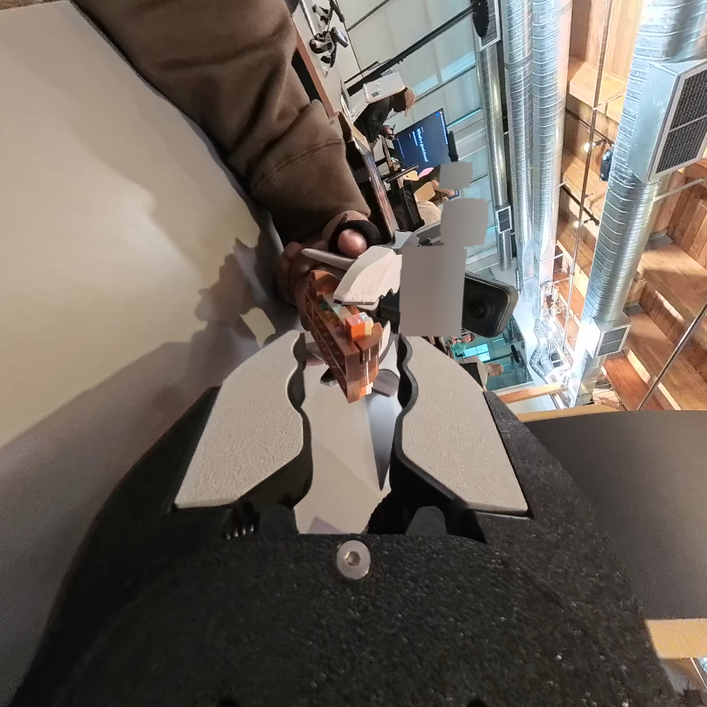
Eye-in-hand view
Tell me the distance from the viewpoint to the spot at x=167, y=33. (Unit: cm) 18.0 cm.
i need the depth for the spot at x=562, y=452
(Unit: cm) 53.2 cm.
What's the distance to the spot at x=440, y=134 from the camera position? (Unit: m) 4.782 m.
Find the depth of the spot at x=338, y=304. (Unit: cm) 15.2 cm.
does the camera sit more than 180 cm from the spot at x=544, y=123 Yep.
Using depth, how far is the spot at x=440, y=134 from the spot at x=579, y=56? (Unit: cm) 180.5 cm.
